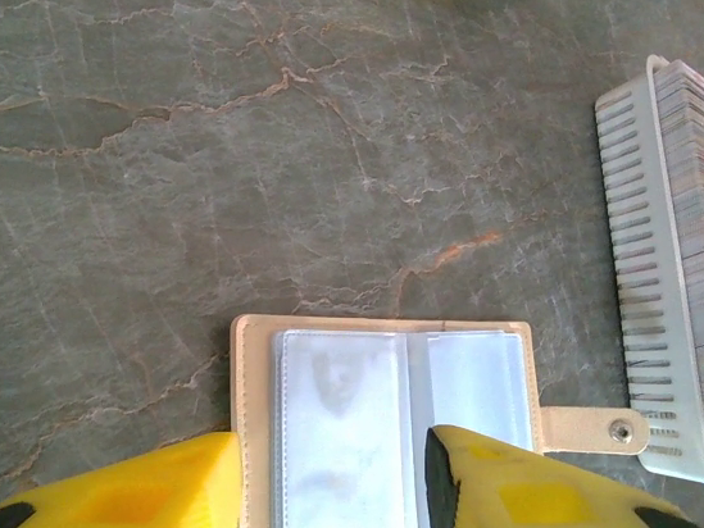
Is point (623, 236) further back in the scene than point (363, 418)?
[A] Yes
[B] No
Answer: A
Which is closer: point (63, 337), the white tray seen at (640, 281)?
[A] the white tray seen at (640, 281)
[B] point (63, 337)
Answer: B
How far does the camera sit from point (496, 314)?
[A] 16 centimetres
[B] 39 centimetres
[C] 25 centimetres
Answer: C
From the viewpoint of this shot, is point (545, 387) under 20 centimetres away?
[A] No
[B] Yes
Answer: A
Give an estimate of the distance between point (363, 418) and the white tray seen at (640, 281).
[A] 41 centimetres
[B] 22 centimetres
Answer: B
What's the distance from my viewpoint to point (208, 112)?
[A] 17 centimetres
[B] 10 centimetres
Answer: A
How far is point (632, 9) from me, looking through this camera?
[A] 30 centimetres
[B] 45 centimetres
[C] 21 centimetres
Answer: B
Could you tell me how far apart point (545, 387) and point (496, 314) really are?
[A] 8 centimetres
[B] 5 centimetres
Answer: B
